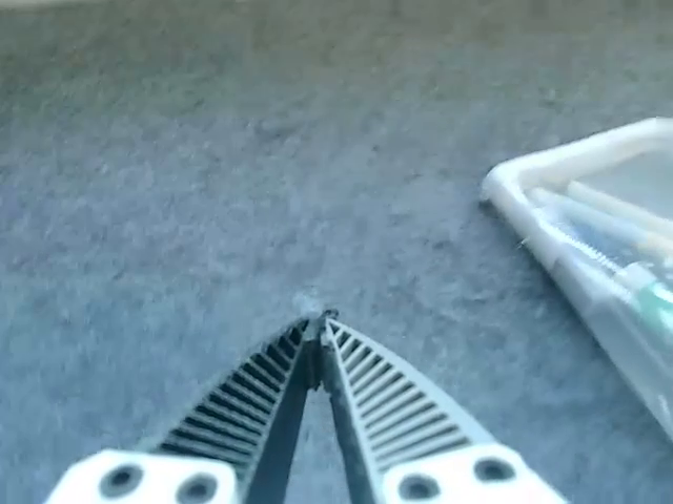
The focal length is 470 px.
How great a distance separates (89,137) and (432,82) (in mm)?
253

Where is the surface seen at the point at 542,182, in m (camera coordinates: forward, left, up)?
(0.278, -0.119, 0.041)

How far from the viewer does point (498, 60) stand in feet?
1.11

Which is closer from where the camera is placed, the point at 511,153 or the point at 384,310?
the point at 384,310

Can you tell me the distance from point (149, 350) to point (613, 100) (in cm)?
32.3

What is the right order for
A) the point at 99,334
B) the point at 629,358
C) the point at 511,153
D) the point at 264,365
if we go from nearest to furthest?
the point at 264,365, the point at 629,358, the point at 99,334, the point at 511,153

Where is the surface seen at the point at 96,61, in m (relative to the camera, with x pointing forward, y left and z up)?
(0.396, 0.200, 0.159)

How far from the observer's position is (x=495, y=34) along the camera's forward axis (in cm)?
35.2

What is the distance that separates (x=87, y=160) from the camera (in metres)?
0.34

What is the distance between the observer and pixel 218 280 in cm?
27.9

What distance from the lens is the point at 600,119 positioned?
301mm

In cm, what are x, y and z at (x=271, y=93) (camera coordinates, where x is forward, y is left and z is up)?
(35.0, 4.8, 11.6)

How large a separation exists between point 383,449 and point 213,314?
0.20 meters

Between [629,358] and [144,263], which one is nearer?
[629,358]

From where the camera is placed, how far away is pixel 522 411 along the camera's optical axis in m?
0.23

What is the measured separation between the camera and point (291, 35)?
38.0cm

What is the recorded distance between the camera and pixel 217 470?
0.07m

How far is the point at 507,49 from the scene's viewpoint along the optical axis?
342 mm

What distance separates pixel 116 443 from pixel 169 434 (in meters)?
0.19

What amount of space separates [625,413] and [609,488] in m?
0.04

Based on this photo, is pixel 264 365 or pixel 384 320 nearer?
pixel 264 365

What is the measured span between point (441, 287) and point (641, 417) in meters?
0.11

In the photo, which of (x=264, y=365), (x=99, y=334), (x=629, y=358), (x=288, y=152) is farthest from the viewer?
(x=288, y=152)
